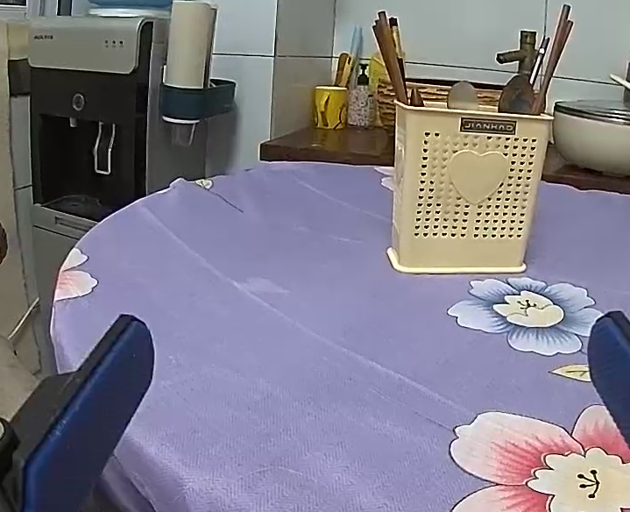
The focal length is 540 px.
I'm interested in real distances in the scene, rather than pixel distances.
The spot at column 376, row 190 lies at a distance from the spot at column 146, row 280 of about 39 cm.
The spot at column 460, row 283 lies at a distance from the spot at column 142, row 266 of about 29 cm.
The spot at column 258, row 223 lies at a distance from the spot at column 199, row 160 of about 66 cm.
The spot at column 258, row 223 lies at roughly 61 cm from the camera.
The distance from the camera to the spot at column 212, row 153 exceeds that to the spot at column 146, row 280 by 78 cm.
